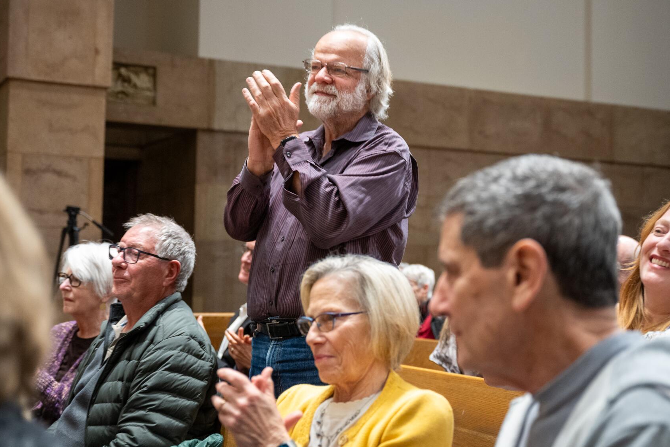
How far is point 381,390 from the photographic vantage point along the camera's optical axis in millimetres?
2223

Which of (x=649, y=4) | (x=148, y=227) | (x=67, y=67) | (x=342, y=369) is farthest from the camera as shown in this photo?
(x=649, y=4)

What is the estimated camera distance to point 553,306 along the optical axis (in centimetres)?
121

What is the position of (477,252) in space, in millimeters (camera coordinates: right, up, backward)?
(213, -43, -1254)

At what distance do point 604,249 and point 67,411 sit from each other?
2487 mm

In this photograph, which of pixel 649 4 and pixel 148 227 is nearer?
pixel 148 227

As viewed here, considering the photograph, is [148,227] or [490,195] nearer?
[490,195]

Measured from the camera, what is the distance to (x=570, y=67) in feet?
32.8

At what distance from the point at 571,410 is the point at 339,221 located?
1429 mm

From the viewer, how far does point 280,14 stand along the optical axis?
8.47m

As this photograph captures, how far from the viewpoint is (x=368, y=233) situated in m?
2.69

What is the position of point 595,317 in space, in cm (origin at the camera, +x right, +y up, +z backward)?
(38, -14, -122)

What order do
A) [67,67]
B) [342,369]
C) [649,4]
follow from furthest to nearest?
[649,4] > [67,67] > [342,369]

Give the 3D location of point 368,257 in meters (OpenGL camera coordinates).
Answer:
(0.09, -0.09, -2.34)

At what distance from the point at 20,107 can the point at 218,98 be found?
2148 millimetres

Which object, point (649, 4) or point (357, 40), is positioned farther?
point (649, 4)

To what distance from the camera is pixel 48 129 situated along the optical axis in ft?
21.8

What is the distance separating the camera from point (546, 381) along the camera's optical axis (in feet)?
4.13

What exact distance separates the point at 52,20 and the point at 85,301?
3.34 metres

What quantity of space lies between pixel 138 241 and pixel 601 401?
2596 millimetres

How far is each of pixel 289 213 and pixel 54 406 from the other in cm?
154

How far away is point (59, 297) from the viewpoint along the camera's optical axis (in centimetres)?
608

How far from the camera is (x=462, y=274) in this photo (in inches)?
50.5
